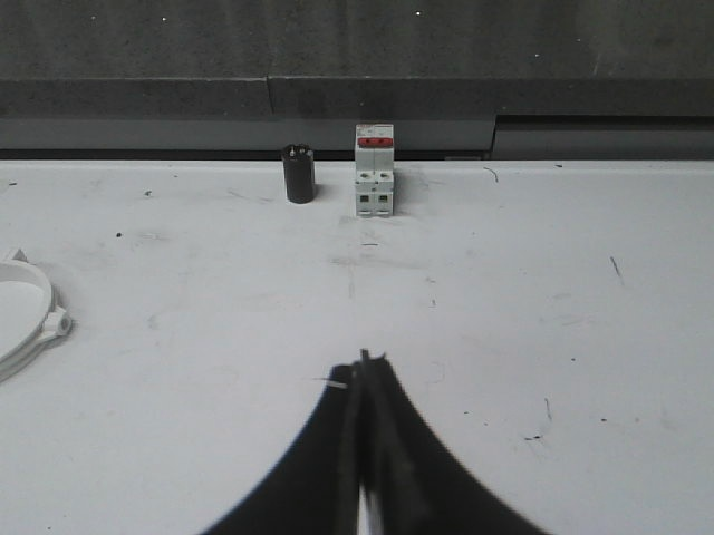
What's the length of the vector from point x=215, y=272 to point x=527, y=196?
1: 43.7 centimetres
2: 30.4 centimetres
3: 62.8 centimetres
2
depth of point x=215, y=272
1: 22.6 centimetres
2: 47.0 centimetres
2
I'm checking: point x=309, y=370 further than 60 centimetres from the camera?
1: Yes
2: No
2
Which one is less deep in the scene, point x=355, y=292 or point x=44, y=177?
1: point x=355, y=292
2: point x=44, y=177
1
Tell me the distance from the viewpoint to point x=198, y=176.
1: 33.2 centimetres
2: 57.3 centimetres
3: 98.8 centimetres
2
